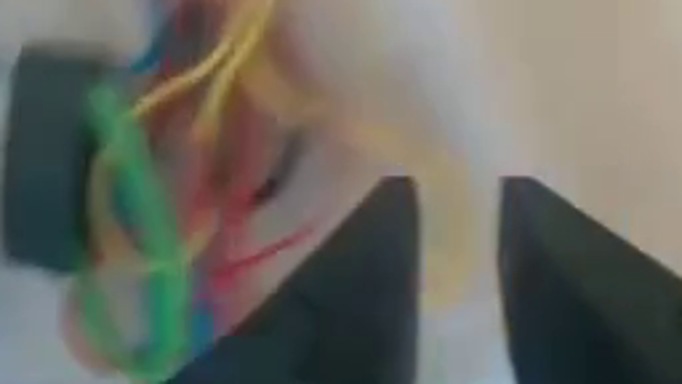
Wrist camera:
depth of pixel (201, 276): 0.202 meters.
range to pixel (427, 204): 0.223 meters.
pixel (262, 348) distance from viewpoint: 0.067 meters.
depth of pixel (163, 329): 0.205 meters.
